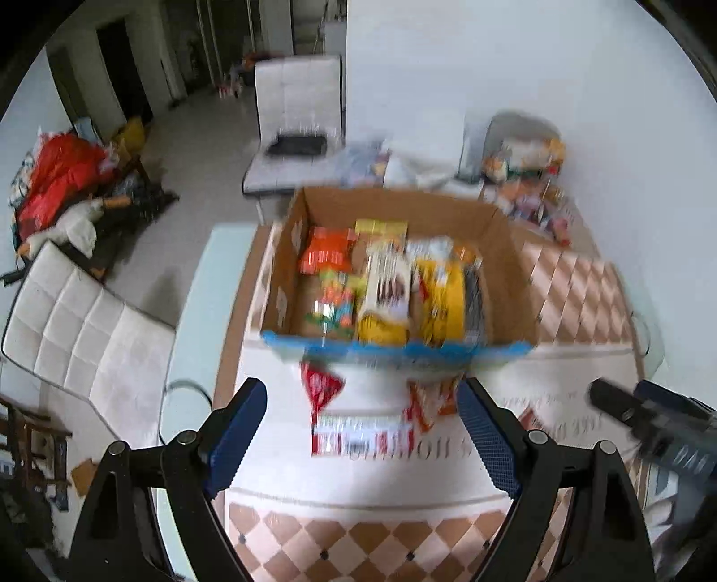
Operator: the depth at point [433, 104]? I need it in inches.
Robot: Approximately 32.5 in.
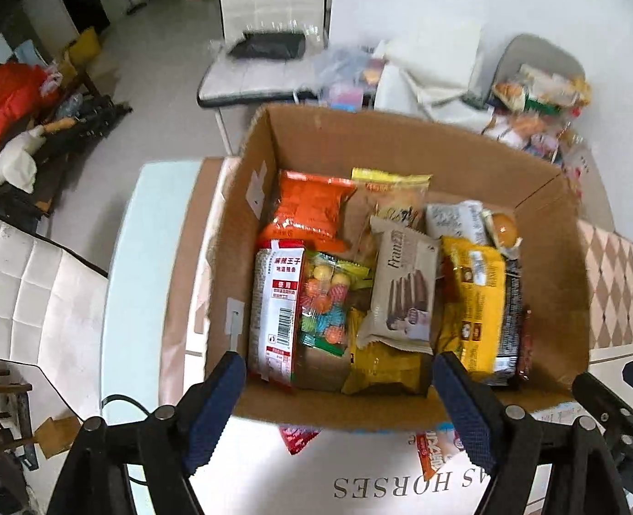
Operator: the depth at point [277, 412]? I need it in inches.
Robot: Approximately 6.6 in.
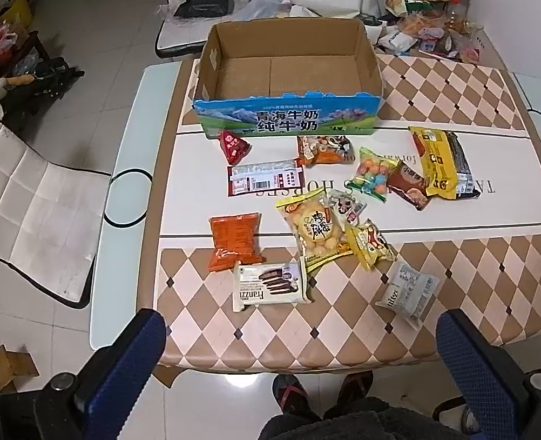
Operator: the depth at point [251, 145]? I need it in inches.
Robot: Approximately 24.1 in.
